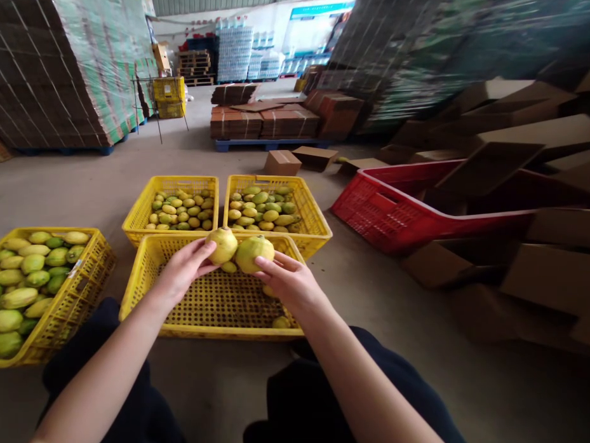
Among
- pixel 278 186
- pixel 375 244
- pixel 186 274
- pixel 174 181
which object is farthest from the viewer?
pixel 375 244

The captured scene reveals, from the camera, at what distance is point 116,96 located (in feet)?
4.03

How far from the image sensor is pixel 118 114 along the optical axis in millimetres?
1299

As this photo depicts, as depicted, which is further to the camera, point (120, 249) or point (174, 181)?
point (174, 181)

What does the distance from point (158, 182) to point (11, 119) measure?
161.3 cm

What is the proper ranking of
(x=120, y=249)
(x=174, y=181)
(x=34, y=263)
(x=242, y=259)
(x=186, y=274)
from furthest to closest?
(x=174, y=181) > (x=120, y=249) > (x=34, y=263) > (x=242, y=259) > (x=186, y=274)

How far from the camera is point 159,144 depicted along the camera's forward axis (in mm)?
1628

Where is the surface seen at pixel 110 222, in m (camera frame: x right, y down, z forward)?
(-0.922, 0.017, 0.810)

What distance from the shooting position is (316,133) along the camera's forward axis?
76.84 inches

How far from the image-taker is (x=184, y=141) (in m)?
1.79

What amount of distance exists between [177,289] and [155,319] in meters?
0.06

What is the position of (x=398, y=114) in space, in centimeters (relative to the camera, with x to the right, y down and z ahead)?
(76.3, -119.5, 230.9)

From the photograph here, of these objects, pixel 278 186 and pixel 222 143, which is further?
pixel 222 143

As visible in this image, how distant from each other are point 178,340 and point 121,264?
1.495 feet

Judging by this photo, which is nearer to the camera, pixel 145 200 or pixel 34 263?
pixel 34 263

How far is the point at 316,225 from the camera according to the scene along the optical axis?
910 mm

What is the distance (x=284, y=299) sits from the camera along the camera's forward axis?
31.6cm

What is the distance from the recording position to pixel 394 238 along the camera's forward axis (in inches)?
47.66

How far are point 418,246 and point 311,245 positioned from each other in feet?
1.61

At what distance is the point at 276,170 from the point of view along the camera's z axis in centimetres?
140.6

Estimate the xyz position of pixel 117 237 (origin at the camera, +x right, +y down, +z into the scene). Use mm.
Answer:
(-792, 116, 739)

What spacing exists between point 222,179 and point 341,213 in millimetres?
739

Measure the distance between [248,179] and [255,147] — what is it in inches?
41.35
